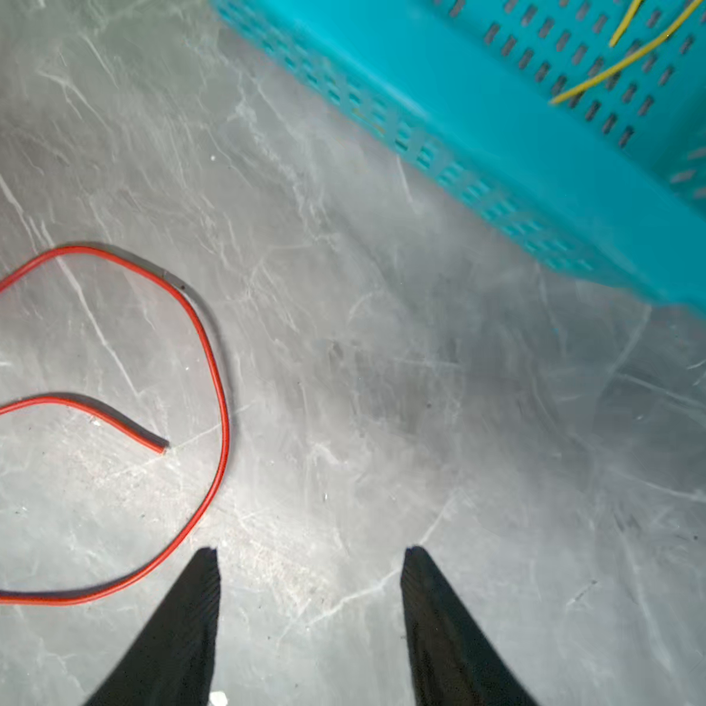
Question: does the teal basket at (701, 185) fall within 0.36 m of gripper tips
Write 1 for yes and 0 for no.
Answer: 1

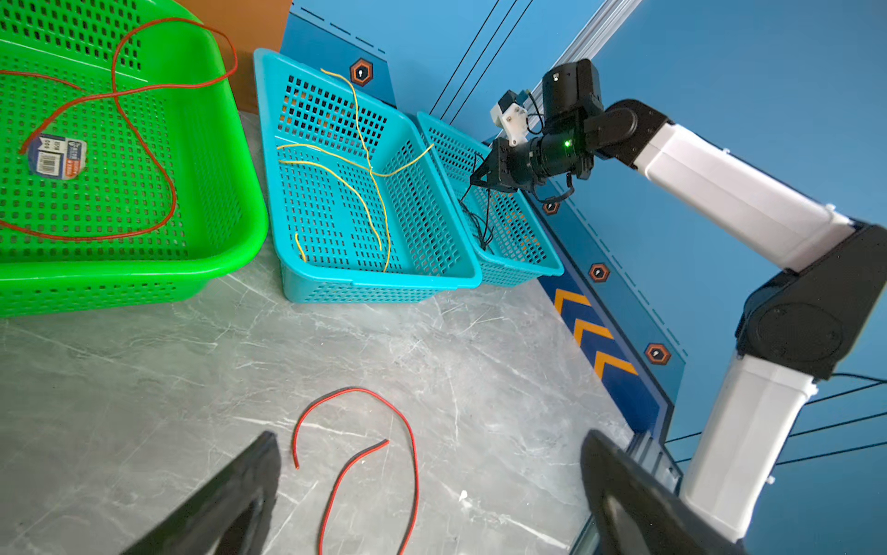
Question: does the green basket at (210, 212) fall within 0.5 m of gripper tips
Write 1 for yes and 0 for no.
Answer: 1

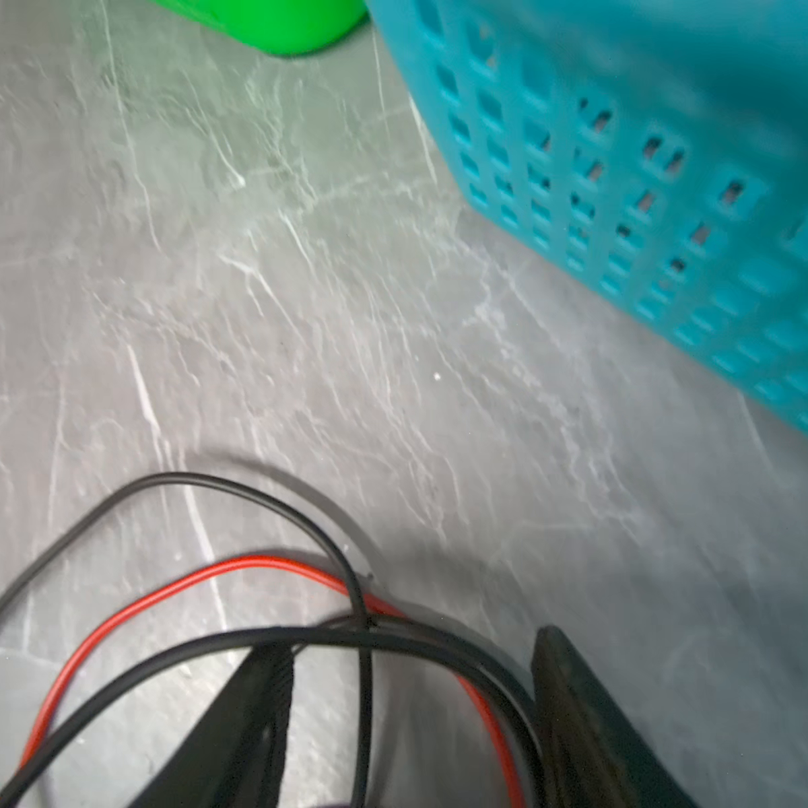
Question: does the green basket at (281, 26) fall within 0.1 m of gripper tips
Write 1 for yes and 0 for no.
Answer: 0

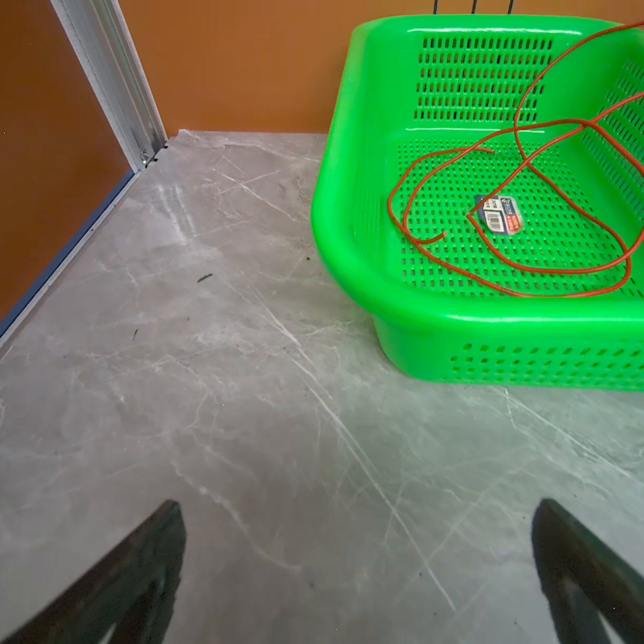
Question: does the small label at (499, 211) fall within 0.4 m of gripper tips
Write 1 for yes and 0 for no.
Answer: 1

